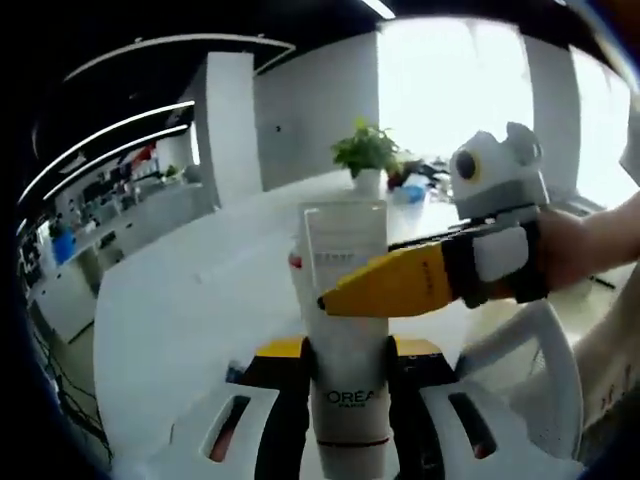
The green potted plant at pixel 366,150 sits 0.93 meters from the camera.
The range from the camera to the spot at pixel 181,163 is 3.76 meters.
Measured point to point, the white table at pixel 170,320 and the green potted plant at pixel 366,150 are 0.99 meters apart.
Comparing how far the spot at pixel 396,93 and the white table at pixel 170,320 are from the camera, the farther is the spot at pixel 396,93.
Along the camera's viewing axis, the spot at pixel 292,161 is 2.99 meters out.
The extra depth of the spot at pixel 205,108 over the spot at pixel 445,351 is 1.49 meters.
Of the spot at pixel 324,161 and the spot at pixel 185,265, the lower depth value goes to the spot at pixel 185,265.
